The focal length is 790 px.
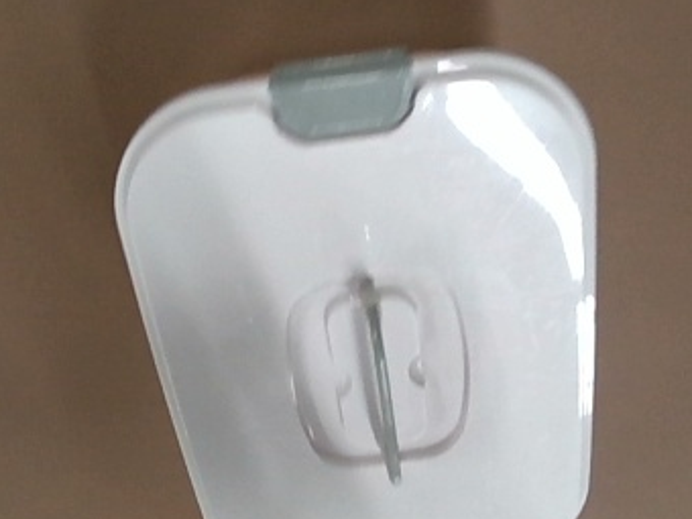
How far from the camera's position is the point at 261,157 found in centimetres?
37.2

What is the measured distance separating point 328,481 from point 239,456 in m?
0.055

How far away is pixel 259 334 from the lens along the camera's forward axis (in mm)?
416

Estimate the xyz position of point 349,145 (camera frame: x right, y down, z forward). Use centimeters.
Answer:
(0.1, -5.3, 37.1)

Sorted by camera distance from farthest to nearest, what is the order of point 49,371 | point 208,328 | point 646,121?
point 49,371, point 646,121, point 208,328

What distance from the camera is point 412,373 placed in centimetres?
43.2

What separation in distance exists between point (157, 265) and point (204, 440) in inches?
4.41

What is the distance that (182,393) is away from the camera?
0.429 metres

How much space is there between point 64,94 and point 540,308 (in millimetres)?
327

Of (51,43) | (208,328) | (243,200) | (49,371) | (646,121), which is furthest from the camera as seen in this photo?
(49,371)

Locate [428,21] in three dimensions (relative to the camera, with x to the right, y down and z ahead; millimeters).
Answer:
(52, -149, 501)

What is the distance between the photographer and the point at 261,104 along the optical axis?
1.194 feet

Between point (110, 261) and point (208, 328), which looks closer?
point (208, 328)

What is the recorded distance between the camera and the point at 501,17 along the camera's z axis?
502 mm

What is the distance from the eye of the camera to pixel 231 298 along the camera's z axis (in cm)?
40.4

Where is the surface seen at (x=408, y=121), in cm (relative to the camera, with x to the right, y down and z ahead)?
(2.9, -6.4, 36.7)

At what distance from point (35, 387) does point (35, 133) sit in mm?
202

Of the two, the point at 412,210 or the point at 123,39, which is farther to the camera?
the point at 123,39

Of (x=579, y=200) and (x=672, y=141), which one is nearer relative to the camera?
(x=579, y=200)

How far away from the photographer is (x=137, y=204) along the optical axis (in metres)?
0.381

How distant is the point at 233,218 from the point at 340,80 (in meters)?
0.085

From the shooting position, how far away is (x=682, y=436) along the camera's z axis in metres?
0.650

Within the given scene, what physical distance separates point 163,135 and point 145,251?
0.198 ft
